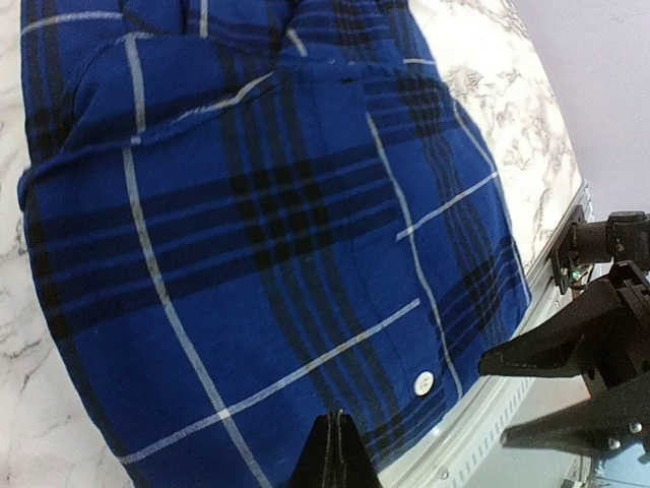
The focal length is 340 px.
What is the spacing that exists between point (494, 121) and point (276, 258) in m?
0.301

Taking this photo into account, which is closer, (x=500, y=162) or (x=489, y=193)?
(x=489, y=193)

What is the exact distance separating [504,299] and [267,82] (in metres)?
0.208

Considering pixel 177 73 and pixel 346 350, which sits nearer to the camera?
pixel 177 73

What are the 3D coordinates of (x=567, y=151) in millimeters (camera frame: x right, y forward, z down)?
(403, 475, -169)

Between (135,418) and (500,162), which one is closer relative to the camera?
(135,418)

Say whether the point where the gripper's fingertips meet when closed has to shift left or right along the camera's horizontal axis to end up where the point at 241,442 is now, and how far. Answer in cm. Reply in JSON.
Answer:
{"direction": "left", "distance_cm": 3.5}

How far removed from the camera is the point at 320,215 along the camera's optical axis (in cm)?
14.0

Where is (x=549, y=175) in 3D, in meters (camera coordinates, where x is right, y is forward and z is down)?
(0.303, 0.402, -0.105)

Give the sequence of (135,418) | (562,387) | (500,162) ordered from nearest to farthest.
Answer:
(135,418) → (500,162) → (562,387)

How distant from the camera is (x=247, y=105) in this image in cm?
12.2

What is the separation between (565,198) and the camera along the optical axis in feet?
1.430

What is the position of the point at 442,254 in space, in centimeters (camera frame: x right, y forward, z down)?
(6.3, 19.0, 0.2)

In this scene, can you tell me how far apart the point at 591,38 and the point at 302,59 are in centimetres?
60.6

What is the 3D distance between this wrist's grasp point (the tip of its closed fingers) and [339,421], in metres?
0.011

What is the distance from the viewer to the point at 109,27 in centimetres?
11.1

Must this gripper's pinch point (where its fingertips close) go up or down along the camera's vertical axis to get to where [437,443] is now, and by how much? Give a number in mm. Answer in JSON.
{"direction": "down", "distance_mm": 98}

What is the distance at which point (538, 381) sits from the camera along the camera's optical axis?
347 mm

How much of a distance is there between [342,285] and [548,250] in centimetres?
35.2

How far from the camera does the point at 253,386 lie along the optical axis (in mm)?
120

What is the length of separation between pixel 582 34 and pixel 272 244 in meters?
0.666

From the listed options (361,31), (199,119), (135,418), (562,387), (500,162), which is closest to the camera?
(135,418)

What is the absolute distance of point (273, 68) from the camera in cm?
13.0

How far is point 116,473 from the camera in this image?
0.113 meters

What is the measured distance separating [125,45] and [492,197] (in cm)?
23.6

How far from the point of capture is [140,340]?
0.099m

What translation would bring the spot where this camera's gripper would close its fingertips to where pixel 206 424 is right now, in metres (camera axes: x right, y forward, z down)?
(-0.046, 0.014, 0.009)
